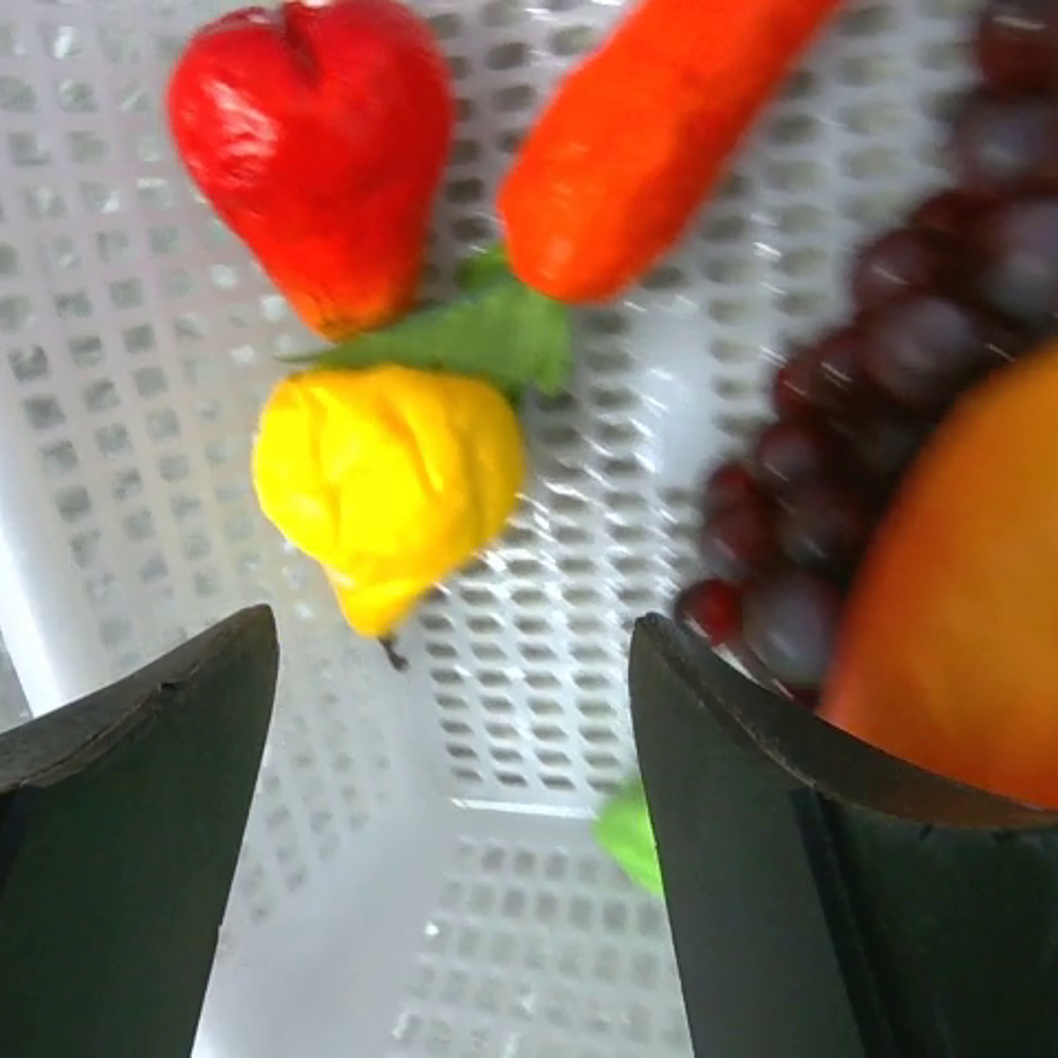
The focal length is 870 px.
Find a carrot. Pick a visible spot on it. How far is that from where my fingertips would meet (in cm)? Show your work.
Where the fingertips would meet: at (446, 632), depth ≈ 14.9 cm
Carrot: at (633, 142), depth ≈ 17.3 cm
Ahead = object depth - fingertip depth = 17.3 - 14.9 = 2.4 cm
Right of the fingertips ≈ 3.7 cm
Down from the fingertips ≈ -9.5 cm
Total distance = sqrt(ahead^2 + right^2 + down^2) = sqrt(2.4^2 + 3.7^2 + (-9.5)^2) = 10.5 cm
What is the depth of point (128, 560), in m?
0.199
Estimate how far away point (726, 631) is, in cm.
20.1
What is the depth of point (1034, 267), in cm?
14.6
